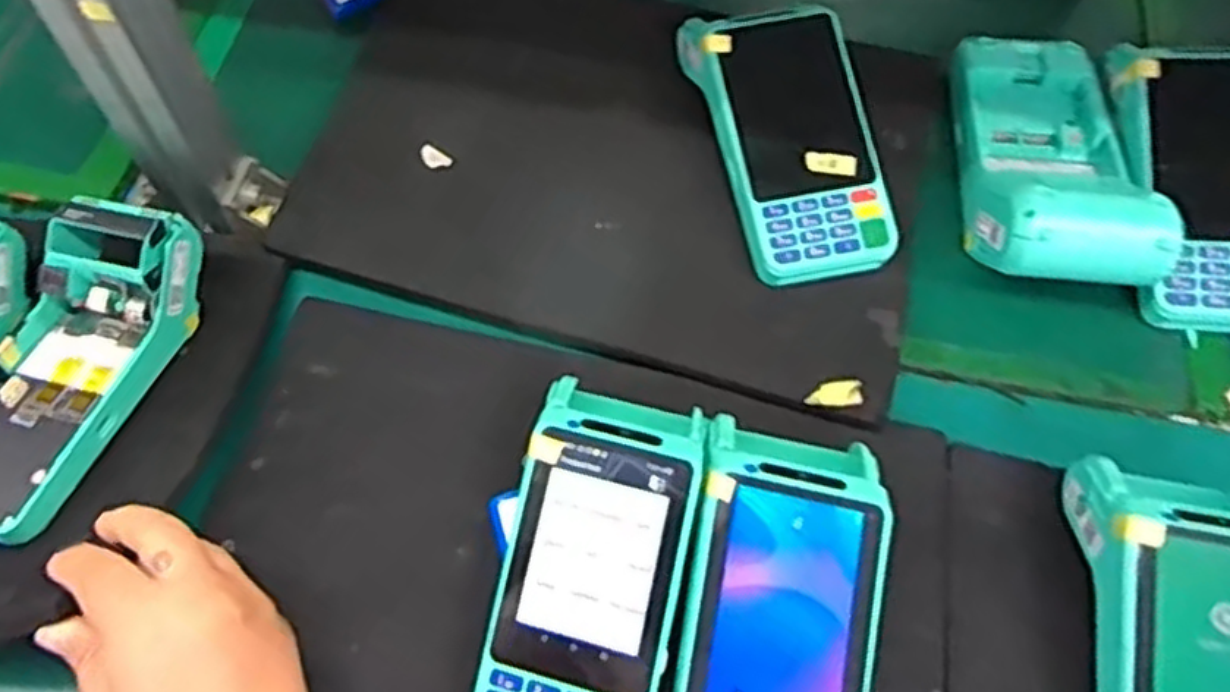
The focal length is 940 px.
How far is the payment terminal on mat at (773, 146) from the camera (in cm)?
52.4
